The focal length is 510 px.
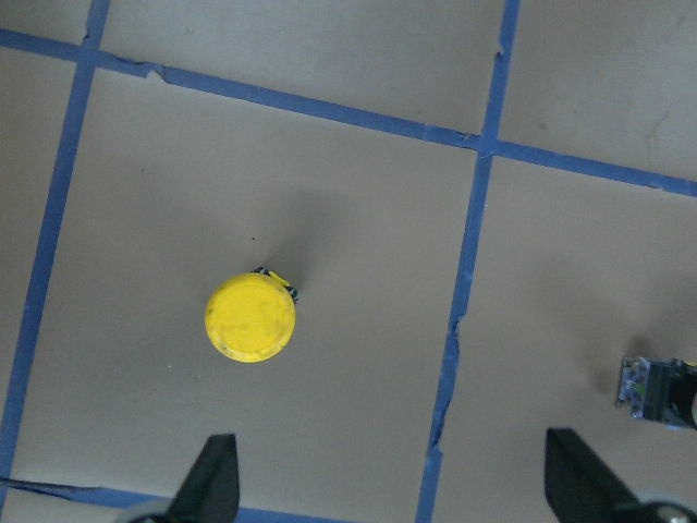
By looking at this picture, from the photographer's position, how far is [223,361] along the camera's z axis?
0.291m

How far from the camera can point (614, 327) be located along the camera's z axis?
1.032 feet

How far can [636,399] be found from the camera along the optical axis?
30.0 centimetres

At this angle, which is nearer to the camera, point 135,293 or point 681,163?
point 135,293

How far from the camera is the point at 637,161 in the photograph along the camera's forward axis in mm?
322

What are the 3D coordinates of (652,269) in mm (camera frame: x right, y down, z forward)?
(191, 5, 319)

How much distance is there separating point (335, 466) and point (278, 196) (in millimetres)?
161

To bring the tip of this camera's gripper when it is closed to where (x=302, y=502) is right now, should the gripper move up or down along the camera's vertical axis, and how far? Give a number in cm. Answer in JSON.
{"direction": "down", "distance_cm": 8.1}

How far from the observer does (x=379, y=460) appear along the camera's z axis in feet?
0.974

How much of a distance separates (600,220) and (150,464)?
305mm

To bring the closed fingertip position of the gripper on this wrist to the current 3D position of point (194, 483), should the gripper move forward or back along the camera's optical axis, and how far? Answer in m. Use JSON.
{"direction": "back", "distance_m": 0.042}

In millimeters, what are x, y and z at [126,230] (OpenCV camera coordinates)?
(-128, -18, 289)

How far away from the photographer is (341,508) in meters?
0.294

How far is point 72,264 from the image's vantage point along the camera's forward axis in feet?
0.936

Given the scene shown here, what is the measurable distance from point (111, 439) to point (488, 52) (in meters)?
0.320

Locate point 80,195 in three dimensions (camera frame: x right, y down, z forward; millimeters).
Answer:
(-154, -38, 288)

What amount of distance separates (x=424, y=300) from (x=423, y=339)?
23 millimetres

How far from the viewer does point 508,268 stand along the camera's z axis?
0.310 meters

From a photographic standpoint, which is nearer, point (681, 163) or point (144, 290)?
point (144, 290)

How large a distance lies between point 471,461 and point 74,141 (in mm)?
297

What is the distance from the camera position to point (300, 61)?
30.4 cm

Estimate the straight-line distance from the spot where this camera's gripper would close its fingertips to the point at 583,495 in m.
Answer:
0.059

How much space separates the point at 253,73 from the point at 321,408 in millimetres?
201

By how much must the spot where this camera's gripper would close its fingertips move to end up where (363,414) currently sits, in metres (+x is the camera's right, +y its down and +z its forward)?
(-0.004, 0.032, 0.137)

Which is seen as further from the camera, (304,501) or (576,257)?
(576,257)
